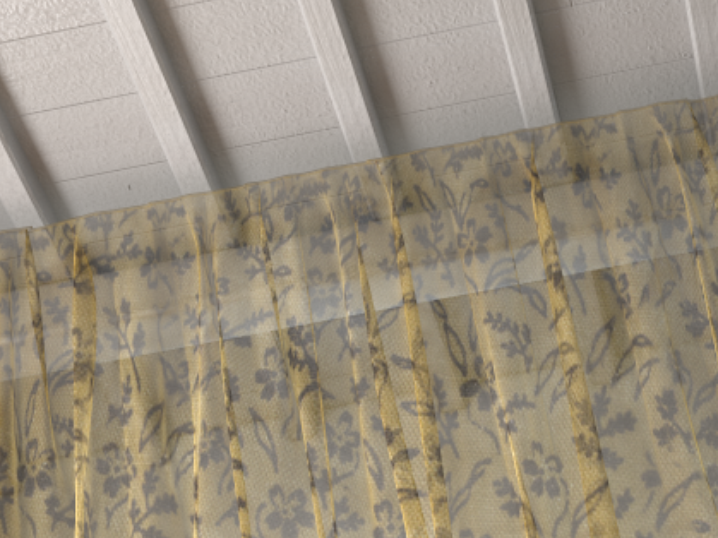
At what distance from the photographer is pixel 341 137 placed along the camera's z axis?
12.2ft

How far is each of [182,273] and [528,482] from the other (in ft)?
10.9

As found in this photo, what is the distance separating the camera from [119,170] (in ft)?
12.5

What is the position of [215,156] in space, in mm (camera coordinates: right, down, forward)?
(-349, -277, 3783)

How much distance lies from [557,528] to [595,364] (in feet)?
3.96

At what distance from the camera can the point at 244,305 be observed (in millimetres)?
12215

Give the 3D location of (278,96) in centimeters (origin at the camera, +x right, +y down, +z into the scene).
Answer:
(-19, -41, 366)

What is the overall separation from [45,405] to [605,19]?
33.1 feet

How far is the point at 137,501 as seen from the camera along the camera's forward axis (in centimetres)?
1223

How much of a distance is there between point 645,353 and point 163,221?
14.1 feet

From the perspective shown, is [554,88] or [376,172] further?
[376,172]

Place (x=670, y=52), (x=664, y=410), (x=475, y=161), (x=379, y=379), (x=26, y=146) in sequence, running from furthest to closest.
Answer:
(x=379, y=379) > (x=475, y=161) > (x=664, y=410) > (x=26, y=146) > (x=670, y=52)

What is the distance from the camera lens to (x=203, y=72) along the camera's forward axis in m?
3.62

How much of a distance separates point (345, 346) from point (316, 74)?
859 centimetres

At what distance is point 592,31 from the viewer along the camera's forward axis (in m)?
3.50

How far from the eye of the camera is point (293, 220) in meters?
12.2

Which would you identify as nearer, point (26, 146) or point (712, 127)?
point (26, 146)

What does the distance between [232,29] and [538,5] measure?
2.33 ft

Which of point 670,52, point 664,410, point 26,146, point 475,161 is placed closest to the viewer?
point 670,52

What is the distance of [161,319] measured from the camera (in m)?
12.0

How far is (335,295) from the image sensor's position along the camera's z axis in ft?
39.4

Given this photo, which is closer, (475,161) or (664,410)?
(664,410)

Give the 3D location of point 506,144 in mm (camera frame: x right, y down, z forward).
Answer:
(1117, -941, 11510)
